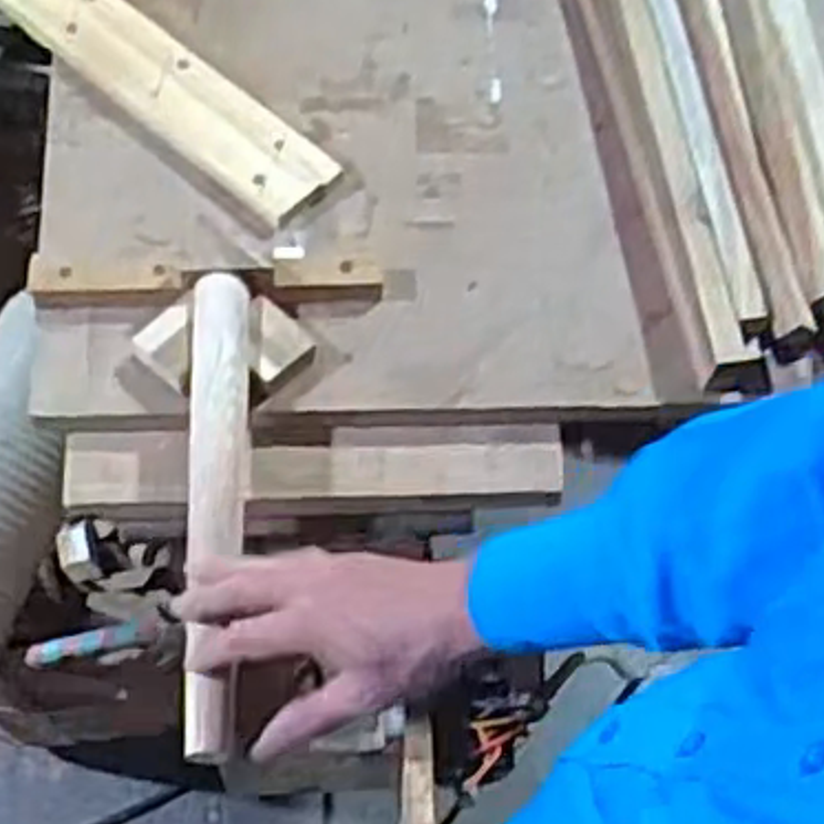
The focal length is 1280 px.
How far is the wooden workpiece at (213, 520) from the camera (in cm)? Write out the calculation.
Edges: (222, 273), (213, 766)
Actual span ≈ 31.6 cm
Apparent span = √((222 − 213)² + (766 − 273)²) = 493 px
Distance from the camera = focal length × actual span / apparent span = 1280 × 31.6 / 493 = 82.0 cm
